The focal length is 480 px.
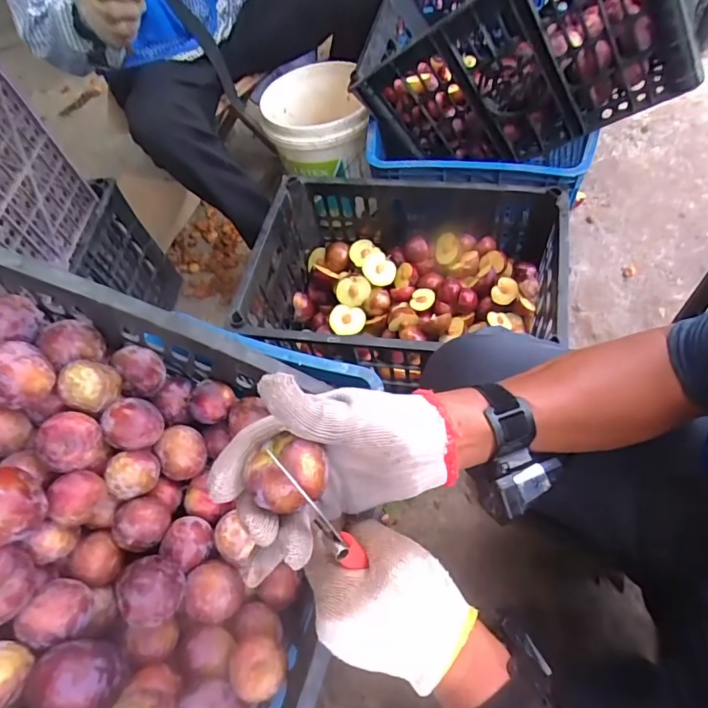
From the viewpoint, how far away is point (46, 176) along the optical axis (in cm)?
81.0

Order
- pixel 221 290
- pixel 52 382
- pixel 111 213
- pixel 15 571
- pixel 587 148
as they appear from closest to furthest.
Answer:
pixel 15 571, pixel 52 382, pixel 587 148, pixel 111 213, pixel 221 290

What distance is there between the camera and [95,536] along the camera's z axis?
18.04 inches

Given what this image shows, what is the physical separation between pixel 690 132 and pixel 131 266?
1.338 metres

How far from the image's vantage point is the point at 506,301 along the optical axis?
80.9cm

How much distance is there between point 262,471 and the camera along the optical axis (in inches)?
11.25

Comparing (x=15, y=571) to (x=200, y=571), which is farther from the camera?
(x=200, y=571)

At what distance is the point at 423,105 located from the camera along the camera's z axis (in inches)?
33.04

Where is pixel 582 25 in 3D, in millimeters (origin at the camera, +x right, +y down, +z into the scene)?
(366, -521, 766)

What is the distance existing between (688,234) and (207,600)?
44.85 inches

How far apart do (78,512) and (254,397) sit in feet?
0.618

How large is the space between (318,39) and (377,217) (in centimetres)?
58.3

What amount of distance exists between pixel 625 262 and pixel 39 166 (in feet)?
3.611

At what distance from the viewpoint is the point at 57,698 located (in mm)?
361

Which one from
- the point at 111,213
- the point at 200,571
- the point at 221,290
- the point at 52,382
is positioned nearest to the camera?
the point at 52,382

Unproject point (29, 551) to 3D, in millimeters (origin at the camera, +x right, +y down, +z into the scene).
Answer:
(-282, 173, 422)

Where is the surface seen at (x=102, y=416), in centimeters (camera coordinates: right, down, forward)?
(-23.5, 6.0, 45.8)

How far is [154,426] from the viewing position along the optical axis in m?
0.479

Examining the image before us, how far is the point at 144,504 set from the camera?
0.464 m

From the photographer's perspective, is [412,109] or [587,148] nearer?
[587,148]

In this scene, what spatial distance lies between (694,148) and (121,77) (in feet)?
4.308

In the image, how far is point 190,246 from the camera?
124.4 cm

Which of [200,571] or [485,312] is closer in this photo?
[200,571]
